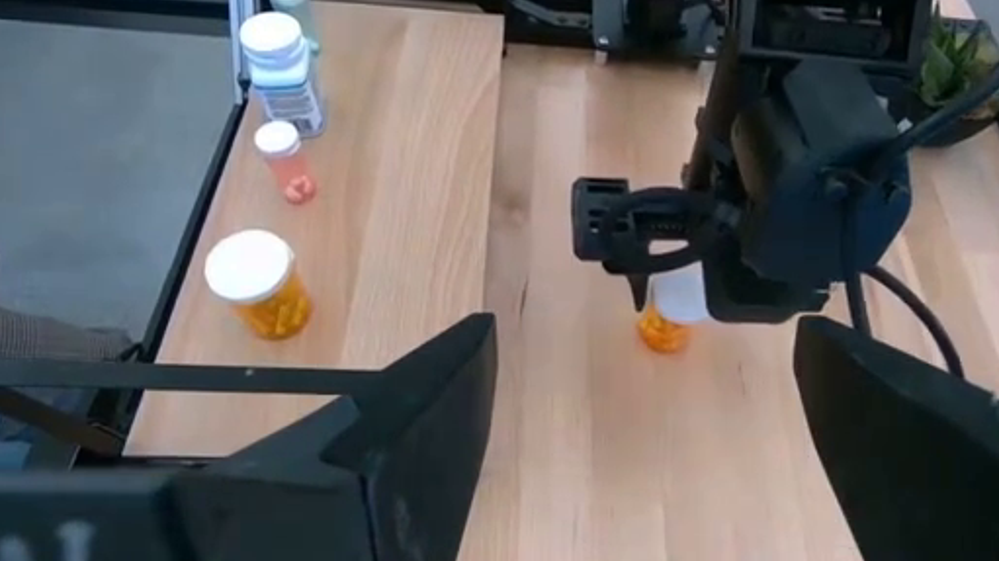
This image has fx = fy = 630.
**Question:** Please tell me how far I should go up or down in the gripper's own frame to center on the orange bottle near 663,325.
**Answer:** Down: 0.164 m

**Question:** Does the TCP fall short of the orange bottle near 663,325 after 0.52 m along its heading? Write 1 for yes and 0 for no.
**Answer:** 0

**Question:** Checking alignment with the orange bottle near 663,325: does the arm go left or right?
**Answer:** Right

